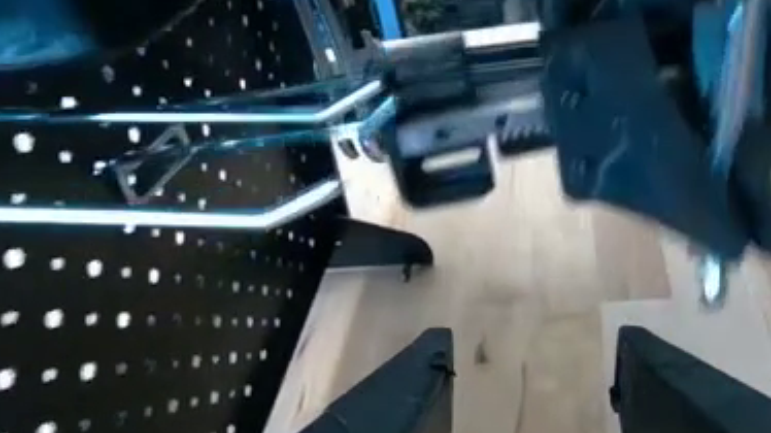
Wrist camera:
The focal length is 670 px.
So is the board near (46, 320) left of the fingers, or right of them?
left
After a 7.5 cm push forward along its pointing axis, is the end effector still shy of the board near (46, 320)?
yes
